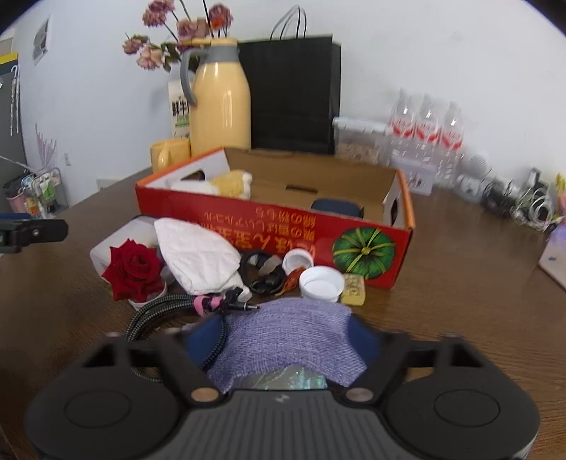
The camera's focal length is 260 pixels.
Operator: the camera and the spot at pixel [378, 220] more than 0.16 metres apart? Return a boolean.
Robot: true
